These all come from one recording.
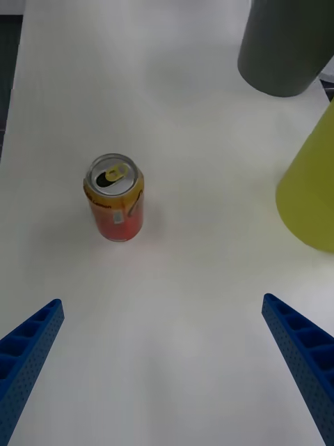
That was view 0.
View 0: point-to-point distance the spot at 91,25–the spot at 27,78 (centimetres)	20
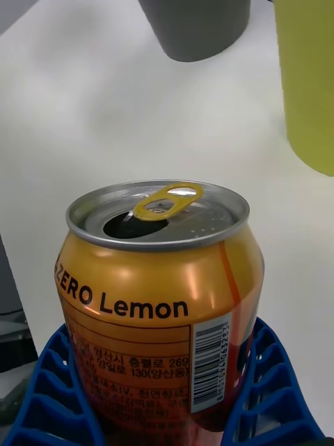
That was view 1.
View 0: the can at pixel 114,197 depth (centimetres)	28
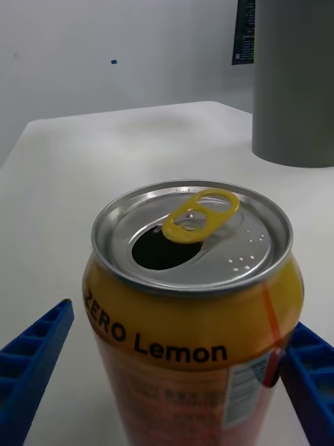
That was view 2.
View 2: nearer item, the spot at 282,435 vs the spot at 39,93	spot at 282,435
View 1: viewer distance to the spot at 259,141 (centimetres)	36
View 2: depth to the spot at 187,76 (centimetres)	153
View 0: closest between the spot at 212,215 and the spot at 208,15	spot at 212,215
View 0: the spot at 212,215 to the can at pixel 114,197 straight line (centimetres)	18
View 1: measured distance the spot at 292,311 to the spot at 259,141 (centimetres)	22
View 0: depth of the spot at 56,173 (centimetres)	41
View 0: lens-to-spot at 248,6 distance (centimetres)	65
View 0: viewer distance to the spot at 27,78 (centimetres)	49
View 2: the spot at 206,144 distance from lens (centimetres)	55
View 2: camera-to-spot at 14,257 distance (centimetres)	26
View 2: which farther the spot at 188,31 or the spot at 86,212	spot at 188,31
